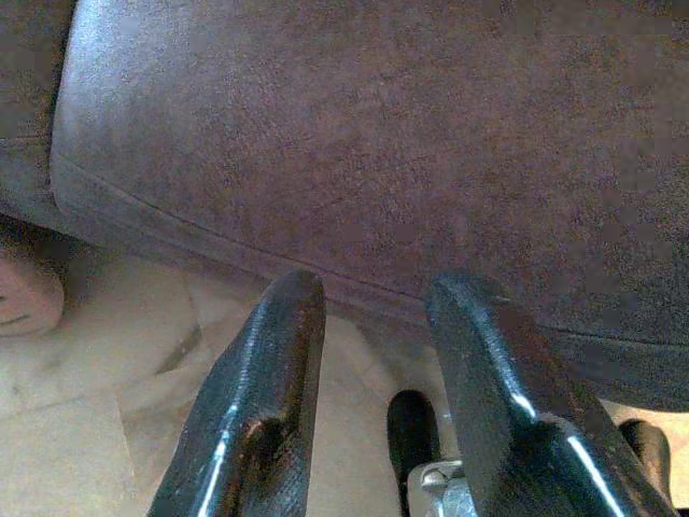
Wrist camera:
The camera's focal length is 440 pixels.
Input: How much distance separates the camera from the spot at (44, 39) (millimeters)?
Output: 338 mm
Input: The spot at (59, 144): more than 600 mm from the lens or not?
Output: No
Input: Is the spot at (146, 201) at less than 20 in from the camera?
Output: Yes
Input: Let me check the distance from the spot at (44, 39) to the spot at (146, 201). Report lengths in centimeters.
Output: 16.2 cm
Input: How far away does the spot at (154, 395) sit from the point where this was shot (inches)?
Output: 25.3 in
